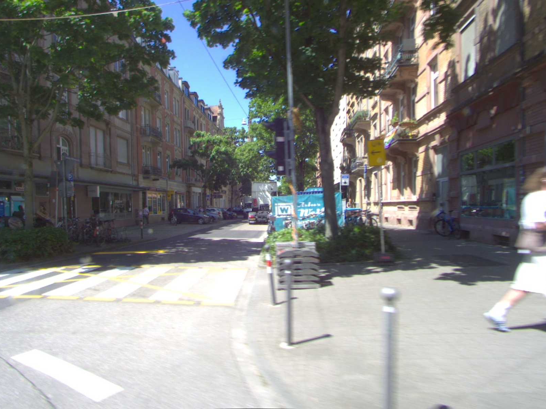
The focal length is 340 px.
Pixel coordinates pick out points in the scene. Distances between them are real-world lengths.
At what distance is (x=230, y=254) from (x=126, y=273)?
416 centimetres

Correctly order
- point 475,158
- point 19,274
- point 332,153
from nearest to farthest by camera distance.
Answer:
point 19,274 → point 475,158 → point 332,153

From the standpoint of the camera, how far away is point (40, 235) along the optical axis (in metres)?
10.5

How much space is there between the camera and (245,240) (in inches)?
639

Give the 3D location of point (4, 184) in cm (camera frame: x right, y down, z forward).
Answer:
(-1475, -104, 1761)

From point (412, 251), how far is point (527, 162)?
11.3 feet

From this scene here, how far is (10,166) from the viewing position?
16155 mm

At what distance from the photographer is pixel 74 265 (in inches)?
358

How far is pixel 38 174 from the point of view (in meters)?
17.9

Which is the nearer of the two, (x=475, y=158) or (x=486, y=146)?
(x=486, y=146)

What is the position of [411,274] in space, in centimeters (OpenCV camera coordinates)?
(277, 137, 689)

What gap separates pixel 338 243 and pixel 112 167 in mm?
21908

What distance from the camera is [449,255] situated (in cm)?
911

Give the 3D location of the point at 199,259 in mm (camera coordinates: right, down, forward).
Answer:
(-2303, 1652, 10251)

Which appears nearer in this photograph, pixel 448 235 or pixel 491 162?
pixel 491 162

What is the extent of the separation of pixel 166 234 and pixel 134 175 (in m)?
12.0

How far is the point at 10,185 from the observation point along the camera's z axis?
16.0 metres

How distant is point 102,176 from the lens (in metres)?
24.3

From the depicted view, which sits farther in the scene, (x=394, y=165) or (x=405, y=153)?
(x=394, y=165)

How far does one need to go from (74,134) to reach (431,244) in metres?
21.4

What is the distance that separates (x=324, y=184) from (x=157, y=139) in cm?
2563

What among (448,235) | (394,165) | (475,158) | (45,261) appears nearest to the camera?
(45,261)

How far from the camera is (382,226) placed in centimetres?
1969
